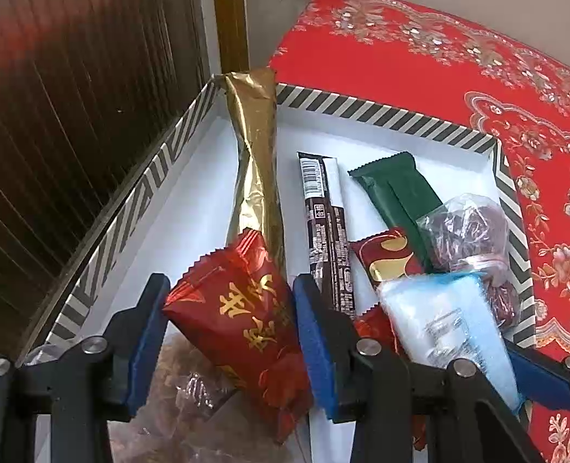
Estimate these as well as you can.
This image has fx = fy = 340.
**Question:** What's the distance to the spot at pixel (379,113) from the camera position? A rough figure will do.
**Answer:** Around 22 cm.

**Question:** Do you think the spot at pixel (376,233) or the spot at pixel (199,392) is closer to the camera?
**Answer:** I'd say the spot at pixel (199,392).

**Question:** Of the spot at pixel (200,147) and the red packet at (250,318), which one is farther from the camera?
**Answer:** The spot at pixel (200,147) is deeper.

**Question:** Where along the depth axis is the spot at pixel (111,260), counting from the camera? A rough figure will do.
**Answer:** Its depth is about 15 cm.

